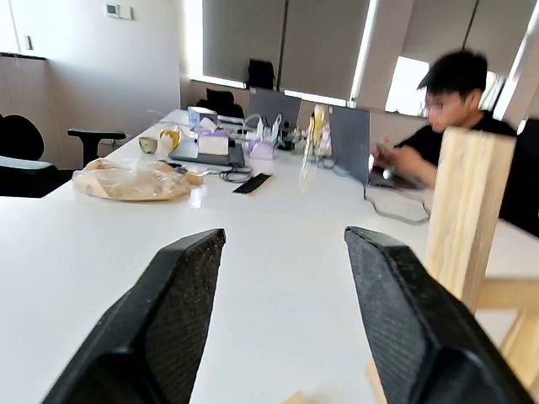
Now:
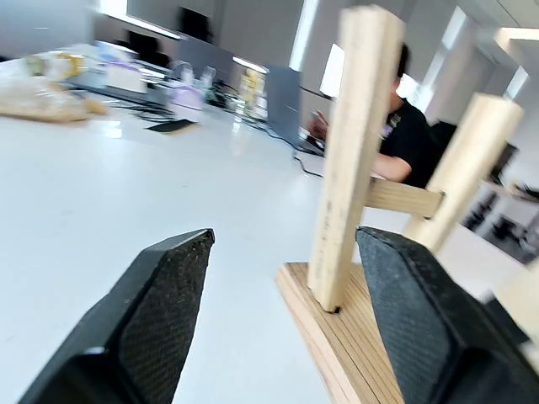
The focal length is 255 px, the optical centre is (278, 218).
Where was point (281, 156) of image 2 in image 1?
[351, 197]
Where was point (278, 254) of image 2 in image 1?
hidden
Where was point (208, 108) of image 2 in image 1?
[278, 155]
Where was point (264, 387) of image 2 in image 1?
out of view
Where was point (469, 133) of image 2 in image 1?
out of view
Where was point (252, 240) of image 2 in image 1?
[338, 314]
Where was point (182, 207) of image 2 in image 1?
[271, 279]
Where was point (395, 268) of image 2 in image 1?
on the gripper
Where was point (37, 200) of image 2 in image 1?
hidden
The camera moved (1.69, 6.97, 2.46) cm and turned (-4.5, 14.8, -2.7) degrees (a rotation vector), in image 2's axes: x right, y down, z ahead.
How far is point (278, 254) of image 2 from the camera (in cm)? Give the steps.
Same point in image 1: hidden, so can't triangulate
Depth by eye ≈ 31.1 cm
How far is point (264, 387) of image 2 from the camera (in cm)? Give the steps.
Same point in image 1: out of view, so can't triangulate
Depth by eye ≈ 17.1 cm
